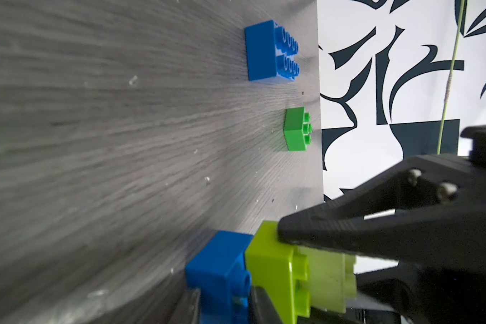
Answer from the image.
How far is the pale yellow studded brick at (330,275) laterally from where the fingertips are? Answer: 0.044 metres right
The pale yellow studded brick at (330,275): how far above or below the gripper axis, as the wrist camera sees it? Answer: 0.009 metres up
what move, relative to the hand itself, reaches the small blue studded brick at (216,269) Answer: 0.001 metres left; 0.022 metres up; 0.004 metres back
